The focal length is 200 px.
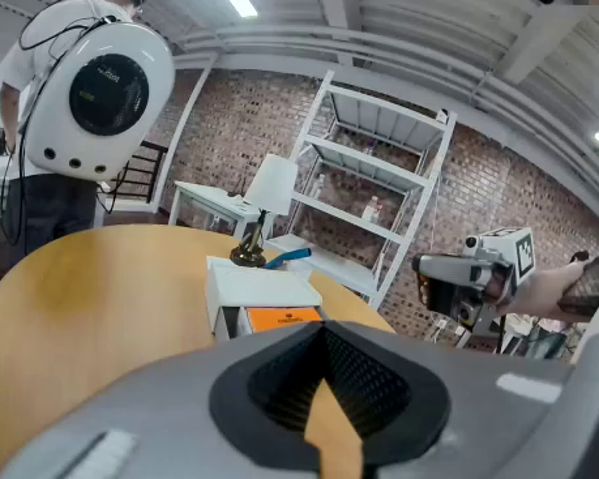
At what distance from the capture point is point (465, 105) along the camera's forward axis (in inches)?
58.92

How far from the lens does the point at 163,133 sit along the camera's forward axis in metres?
2.86

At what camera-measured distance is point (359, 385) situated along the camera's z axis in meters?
0.08

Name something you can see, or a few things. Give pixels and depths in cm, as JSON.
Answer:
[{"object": "box", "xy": [268, 302], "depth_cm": 42.5}]

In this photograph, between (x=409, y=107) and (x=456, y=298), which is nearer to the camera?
(x=456, y=298)

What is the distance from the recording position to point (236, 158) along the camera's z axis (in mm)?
2405

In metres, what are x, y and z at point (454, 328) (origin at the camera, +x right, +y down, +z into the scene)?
(1.819, 1.100, 1.849)

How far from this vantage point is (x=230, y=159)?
7.991 feet

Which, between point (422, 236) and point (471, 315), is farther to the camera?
point (422, 236)

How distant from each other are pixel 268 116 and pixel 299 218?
4.509ft

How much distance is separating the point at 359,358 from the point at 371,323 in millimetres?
678

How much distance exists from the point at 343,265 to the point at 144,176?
11.232ft

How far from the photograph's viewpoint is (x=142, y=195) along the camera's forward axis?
272.6 cm

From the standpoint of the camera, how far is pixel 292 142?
2.17 metres

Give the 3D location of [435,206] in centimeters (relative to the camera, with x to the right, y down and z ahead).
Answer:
(141.7, -33.0, 176.8)

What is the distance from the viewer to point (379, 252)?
2.06 meters

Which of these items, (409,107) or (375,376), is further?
(409,107)

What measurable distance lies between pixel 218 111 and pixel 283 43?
1296 mm
